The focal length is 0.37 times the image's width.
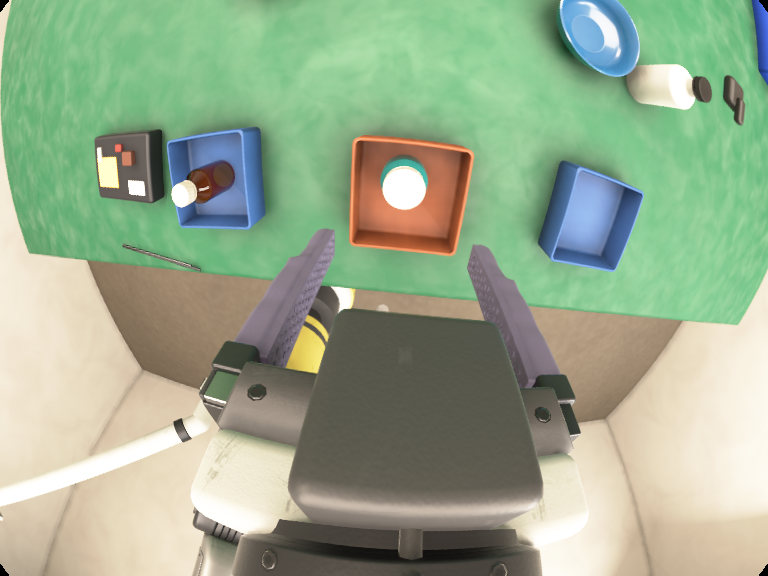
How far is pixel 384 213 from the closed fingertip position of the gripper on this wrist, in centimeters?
12.2

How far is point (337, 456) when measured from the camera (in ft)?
0.092

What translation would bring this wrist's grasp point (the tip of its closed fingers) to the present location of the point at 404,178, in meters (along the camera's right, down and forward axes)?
(0.004, -0.057, 0.031)

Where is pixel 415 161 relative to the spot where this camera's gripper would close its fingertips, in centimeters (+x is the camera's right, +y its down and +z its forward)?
(1.4, -8.0, 4.9)

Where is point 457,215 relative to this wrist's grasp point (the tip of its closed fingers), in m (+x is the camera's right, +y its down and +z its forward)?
(0.056, -0.043, 0.083)

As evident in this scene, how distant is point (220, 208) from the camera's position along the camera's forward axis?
0.922 feet

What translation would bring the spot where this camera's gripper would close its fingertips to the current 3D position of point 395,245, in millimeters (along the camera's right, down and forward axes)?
(0, -16, 97)

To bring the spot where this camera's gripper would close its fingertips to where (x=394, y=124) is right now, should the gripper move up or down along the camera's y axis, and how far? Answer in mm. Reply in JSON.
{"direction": "up", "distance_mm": 126}

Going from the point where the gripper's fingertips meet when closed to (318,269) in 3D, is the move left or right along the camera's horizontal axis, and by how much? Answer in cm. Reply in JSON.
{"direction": "left", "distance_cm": 4.3}

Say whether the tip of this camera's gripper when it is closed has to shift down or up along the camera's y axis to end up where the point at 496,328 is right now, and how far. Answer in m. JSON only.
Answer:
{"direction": "down", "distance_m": 0.031}

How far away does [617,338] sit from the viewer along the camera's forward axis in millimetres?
1368

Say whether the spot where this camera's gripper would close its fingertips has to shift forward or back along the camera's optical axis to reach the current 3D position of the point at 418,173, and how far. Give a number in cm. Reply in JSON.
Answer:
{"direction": "forward", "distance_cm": 3.5}

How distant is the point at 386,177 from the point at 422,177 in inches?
1.27

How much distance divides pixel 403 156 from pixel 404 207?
5.4 cm

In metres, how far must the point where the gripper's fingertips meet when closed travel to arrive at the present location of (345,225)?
0.141

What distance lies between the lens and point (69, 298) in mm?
1160

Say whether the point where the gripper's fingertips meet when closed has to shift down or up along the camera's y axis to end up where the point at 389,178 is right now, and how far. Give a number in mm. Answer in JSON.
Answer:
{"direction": "up", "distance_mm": 57}

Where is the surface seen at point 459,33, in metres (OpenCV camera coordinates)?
(0.067, -0.226, 0.175)

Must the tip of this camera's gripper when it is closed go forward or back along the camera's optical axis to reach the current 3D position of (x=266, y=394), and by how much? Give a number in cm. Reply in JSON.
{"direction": "back", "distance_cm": 11.0}

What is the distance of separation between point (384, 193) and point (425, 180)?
0.133 ft
